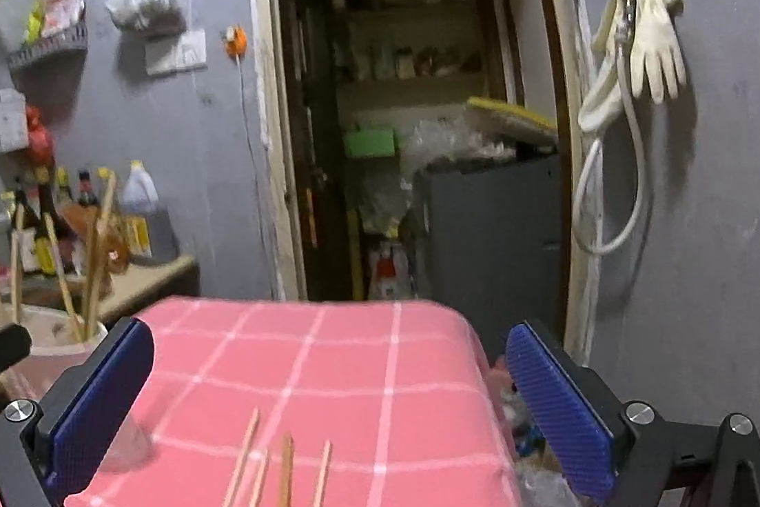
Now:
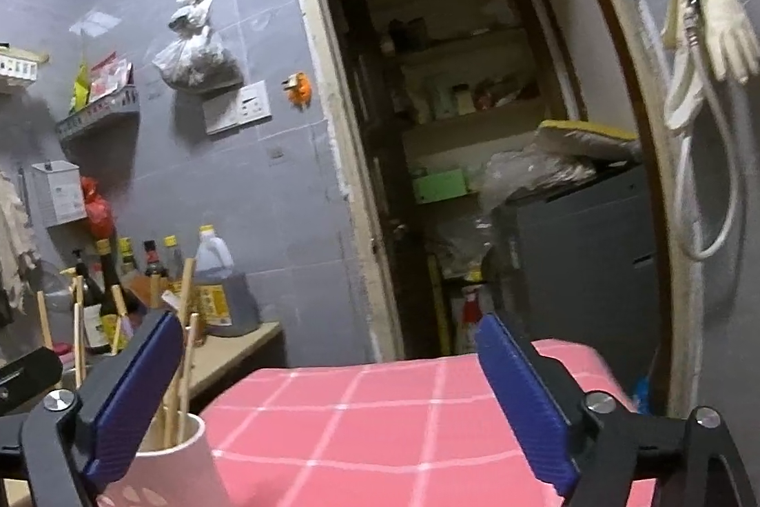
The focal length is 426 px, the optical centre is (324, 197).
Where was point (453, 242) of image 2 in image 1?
[377, 198]
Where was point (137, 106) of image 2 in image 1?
[85, 43]
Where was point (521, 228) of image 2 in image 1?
[434, 195]
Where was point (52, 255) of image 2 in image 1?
out of view
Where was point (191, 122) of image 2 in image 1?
[134, 62]
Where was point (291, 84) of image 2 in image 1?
[229, 37]
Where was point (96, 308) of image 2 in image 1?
[31, 232]
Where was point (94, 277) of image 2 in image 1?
[31, 203]
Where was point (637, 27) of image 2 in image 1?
[573, 29]
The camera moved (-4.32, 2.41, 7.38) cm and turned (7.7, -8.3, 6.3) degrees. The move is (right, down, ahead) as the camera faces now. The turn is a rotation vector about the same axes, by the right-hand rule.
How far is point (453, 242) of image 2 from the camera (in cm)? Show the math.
Match in image 1: (377, 198)
Lens distortion: small
Corrected for the turn = (377, 198) rotated by (-7.7, 8.3, -6.3) degrees = (445, 247)
Parallax in x = 445 - 453 = -8 px, too small to triangulate
Depth by eye ~ 205.3 cm
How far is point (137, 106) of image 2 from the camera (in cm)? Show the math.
Match in image 1: (85, 43)
Lens distortion: too large to triangulate
Depth by eye ~ 105.2 cm
